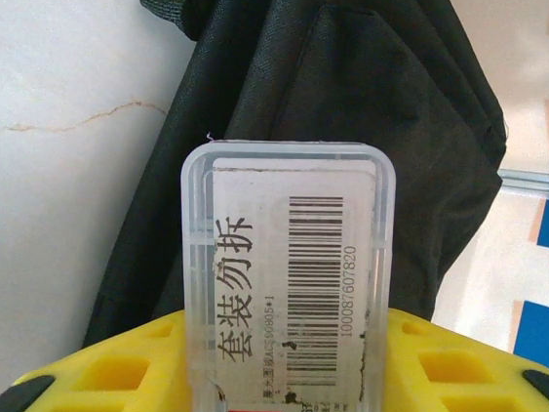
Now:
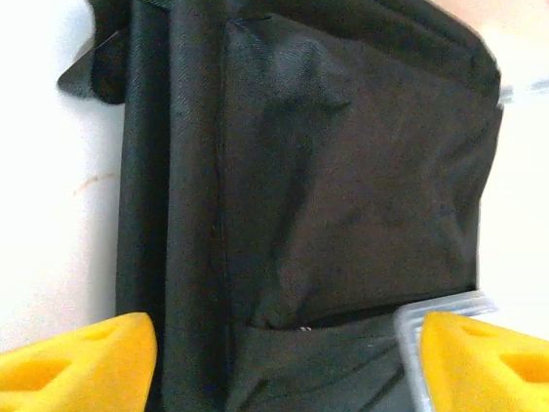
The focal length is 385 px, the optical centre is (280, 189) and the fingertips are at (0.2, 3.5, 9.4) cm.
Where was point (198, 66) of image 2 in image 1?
[288, 34]
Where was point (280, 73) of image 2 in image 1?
[361, 65]
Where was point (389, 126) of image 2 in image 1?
[431, 154]
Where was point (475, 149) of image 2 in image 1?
[472, 209]
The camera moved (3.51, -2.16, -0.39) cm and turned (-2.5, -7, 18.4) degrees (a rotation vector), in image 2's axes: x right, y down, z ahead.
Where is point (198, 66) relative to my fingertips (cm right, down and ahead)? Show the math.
In image 1: (288, 34)
Lens distortion: small
With the camera's turn undone = (288, 34) rotated by (2.5, 7, -18.4) degrees = (282, 12)
Disparity in x = 282 - 198 = 84 px
Pixels from centre = 282 - 280 = 2 px
Depth = (focal length * move right - pixels from centre * move ahead) / disparity = (385 * 3.51 - 2 * (-0.39)) / 84 = (1351.35 - (-0.78)) / 84 = 1352.13 / 84 = 16.1 cm
Right of the camera = (x - centre x) * depth / focal length = (198 - 280) * 16.1 / 385 = -3.4 cm
Down from the camera = (y - centre y) * depth / focal length = (66 - 189) * 16.1 / 385 = -5.1 cm
Offset = (right, down, depth) - fingertips = (-3.4, -5.1, 16.1) - (0.2, 3.5, 9.4) = (-3.6, -8.6, 6.7) cm
If I closed now, would that point be between the fingertips? no
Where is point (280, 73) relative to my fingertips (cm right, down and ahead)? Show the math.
In image 1: (361, 65)
Lens distortion: small
With the camera's turn undone = (361, 65) rotated by (2.5, 7, -18.4) degrees = (364, 15)
Disparity in x = 364 - 280 = 84 px
Pixels from centre = 364 - 280 = 84 px
Depth = (focal length * move right - pixels from centre * move ahead) / disparity = (385 * 3.51 - 84 * (-0.39)) / 84 = (1351.35 - (-32.76)) / 84 = 1384.11 / 84 = 16.5 cm
Right of the camera = (x - centre x) * depth / focal length = (280 - 280) * 16.5 / 385 = 0.0 cm
Down from the camera = (y - centre y) * depth / focal length = (73 - 189) * 16.5 / 385 = -5.0 cm
Offset = (right, down, depth) - fingertips = (0.0, -5.0, 16.5) - (0.2, 3.5, 9.4) = (-0.2, -8.5, 7.1) cm
If I closed now, would that point be between the fingertips? no
